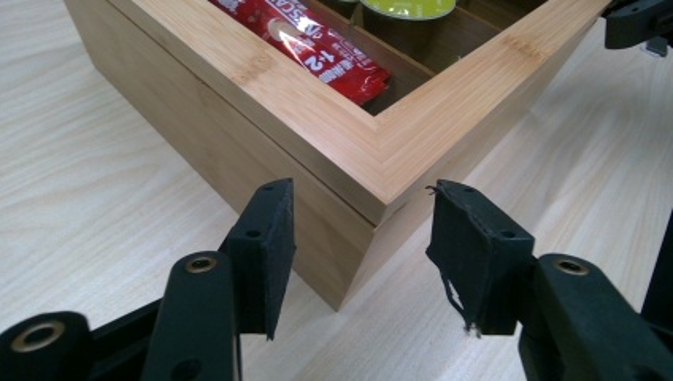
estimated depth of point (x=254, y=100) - 10.7 centimeters.
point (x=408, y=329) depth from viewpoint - 15.7 centimeters.
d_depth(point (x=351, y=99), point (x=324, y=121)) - 3.4 centimeters.
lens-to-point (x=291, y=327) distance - 15.0 centimeters.
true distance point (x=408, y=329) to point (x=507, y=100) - 10.6 centimeters.
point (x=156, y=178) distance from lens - 18.6 centimeters.
